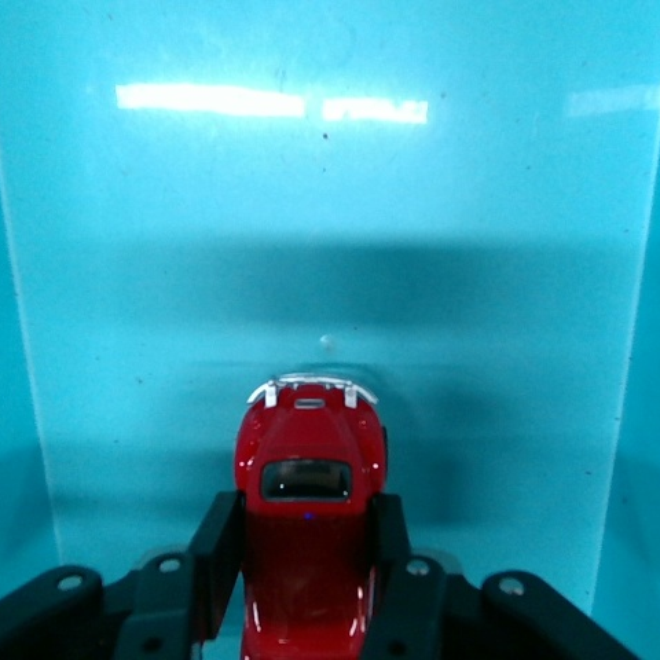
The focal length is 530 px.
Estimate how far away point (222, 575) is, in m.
0.134
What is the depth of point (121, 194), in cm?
17.8
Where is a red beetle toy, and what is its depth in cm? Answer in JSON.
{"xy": [310, 481], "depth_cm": 15.0}
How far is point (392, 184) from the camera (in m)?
0.178
